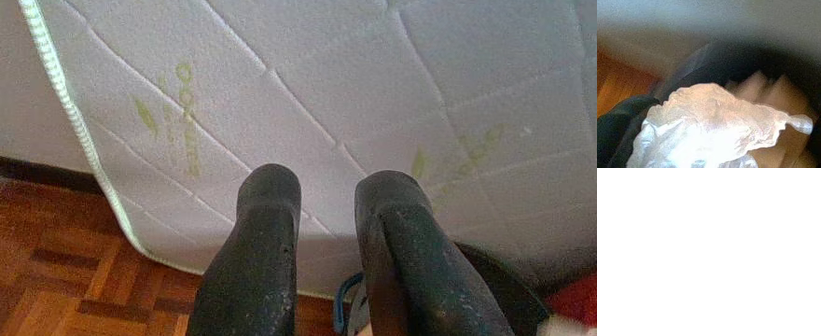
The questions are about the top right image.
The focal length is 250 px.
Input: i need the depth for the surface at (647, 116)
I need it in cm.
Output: Around 9.1 cm.
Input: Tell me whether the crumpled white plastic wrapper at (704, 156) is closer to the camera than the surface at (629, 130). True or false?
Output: false
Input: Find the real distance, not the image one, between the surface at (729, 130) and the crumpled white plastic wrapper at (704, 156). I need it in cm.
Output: Roughly 1.6 cm.
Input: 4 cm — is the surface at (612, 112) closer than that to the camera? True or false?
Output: false
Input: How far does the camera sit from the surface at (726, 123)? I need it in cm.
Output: It's roughly 9.2 cm from the lens.
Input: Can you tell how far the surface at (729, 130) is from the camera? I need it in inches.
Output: The surface at (729, 130) sits about 3.7 in away.
